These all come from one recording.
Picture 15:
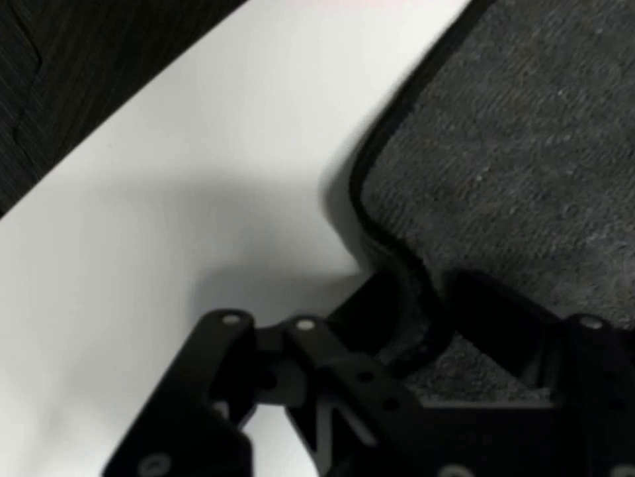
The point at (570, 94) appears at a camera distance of 15 cm.
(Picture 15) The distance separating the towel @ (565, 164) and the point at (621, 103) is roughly 3 cm.
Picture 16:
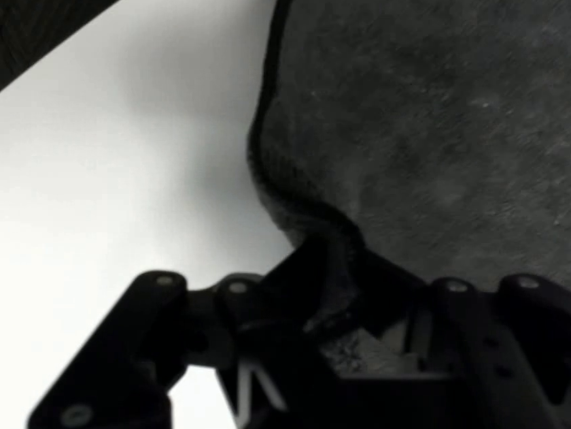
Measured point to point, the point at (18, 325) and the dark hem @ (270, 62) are 17 cm apart.
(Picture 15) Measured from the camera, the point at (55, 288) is 15 cm away.
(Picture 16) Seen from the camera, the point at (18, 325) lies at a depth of 23 cm.
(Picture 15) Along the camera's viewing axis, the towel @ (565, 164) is 15 cm out.
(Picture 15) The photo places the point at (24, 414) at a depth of 15 cm.
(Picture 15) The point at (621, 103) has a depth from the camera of 15 cm.
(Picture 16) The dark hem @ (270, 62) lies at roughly 22 cm from the camera.
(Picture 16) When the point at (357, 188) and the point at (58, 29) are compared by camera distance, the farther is the point at (58, 29).
